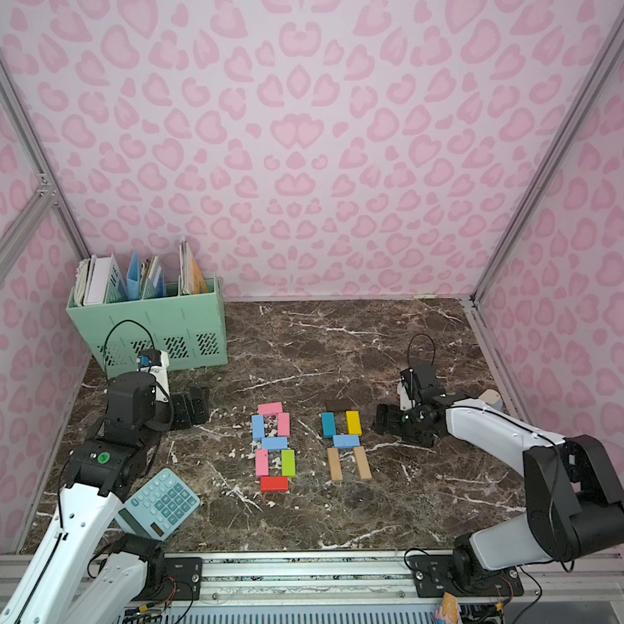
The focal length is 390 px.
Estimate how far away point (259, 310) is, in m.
1.216
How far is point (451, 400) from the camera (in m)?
0.669
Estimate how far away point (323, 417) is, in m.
0.965
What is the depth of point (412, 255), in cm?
116.0
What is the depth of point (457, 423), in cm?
63.1
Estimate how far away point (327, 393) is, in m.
1.021
